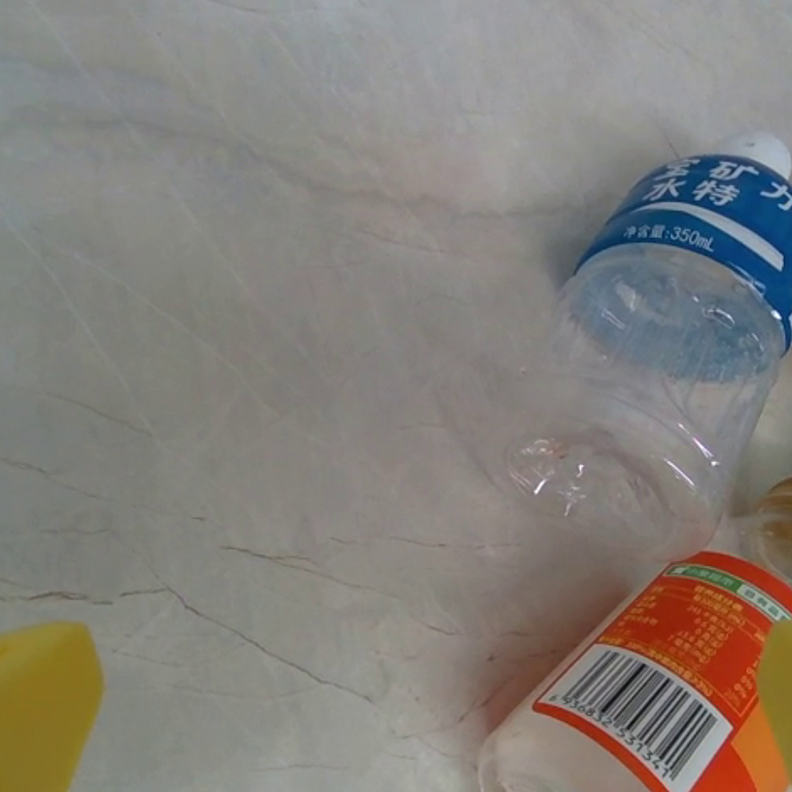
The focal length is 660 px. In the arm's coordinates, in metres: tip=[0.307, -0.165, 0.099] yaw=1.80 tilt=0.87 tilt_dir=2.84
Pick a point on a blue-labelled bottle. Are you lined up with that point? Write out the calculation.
Blue-labelled bottle: pixel (669, 337)
Where the gripper would land if lowered straight down: (255, 629)
Offset right in the picture ≈ 0.090 m
Offset up in the picture ≈ 0.072 m
Picture right, in the arm's axes = (cos(yaw), sin(yaw)) = (cos(1.80), sin(1.80)) = (-0.227, 0.974)
Picture up, in the arm's axes = (-sin(yaw), cos(yaw)) = (-0.974, -0.227)
Move = offset right * picture right + offset up * picture up = 0.090 * (-0.227, 0.974) + 0.072 * (-0.974, -0.227) = (-0.091, 0.071) m
New position = tip + move = (0.307, -0.165) + (-0.091, 0.071) = (0.216, -0.094) m
Distance to move = sqrt((-0.091)^2 + 0.071^2) = 0.115 m
Lined up (within 0.02 m)? 0.115 >= 0.02, so no
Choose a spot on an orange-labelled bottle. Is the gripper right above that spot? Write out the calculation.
Orange-labelled bottle: pixel (686, 674)
Where the gripper would land if lowered straight down: (255, 629)
Offset right in the picture ≈ 0.086 m
Offset up in the picture ≈ -0.011 m
Picture right, in the arm's axes = (cos(yaw), sin(yaw)) = (cos(1.80), sin(1.80)) = (-0.227, 0.974)
Picture up, in the arm's axes = (-sin(yaw), cos(yaw)) = (-0.974, -0.227)
Move = offset right * picture right + offset up * picture up = 0.086 * (-0.227, 0.974) + (-0.011) * (-0.974, -0.227) = (-0.009, 0.086) m
New position = tip + move = (0.307, -0.165) + (-0.009, 0.086) = (0.298, -0.079) m
Distance to move = sqrt((-0.009)^2 + 0.086^2) = 0.086 m
Lined up (within 0.02 m)? 0.086 >= 0.02, so no
